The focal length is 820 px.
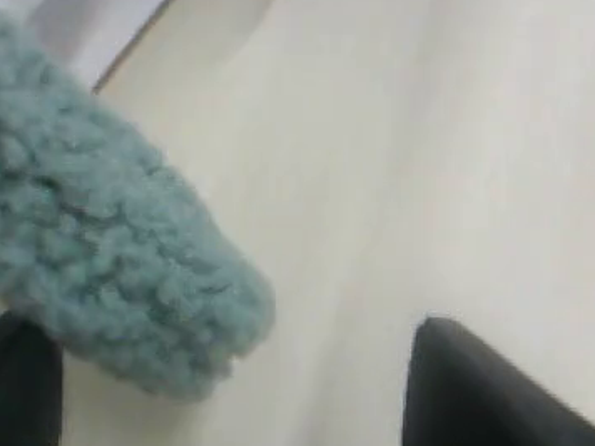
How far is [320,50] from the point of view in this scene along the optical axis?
0.22m

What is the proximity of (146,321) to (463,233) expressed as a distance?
0.13 meters

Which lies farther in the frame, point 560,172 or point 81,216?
point 560,172

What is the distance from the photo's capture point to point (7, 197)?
0.09 m

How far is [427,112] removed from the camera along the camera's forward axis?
223mm

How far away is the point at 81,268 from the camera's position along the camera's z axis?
100 mm

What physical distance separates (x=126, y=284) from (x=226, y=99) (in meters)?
0.11

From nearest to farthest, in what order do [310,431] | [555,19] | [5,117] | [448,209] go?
[5,117]
[310,431]
[448,209]
[555,19]

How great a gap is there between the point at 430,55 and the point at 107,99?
0.302 ft

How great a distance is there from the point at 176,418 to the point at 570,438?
0.10 metres

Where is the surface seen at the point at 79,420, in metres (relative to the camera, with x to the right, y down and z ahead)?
(-0.044, 0.040, 0.167)

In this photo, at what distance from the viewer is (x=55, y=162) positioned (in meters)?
0.10

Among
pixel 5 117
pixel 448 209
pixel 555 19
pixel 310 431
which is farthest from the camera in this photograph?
pixel 555 19

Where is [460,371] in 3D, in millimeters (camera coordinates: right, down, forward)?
(19, 18, 100)

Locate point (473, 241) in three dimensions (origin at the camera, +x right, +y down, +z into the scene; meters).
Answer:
(0.045, 0.005, 0.216)

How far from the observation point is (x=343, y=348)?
0.19 m

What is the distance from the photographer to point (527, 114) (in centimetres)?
23.6

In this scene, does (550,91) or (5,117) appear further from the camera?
(550,91)

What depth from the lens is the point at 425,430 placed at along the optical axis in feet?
0.37

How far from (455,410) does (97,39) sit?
13.2 cm

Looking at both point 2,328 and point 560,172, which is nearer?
point 2,328

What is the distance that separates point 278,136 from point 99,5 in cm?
5.4

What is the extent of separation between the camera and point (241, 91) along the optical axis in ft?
0.67
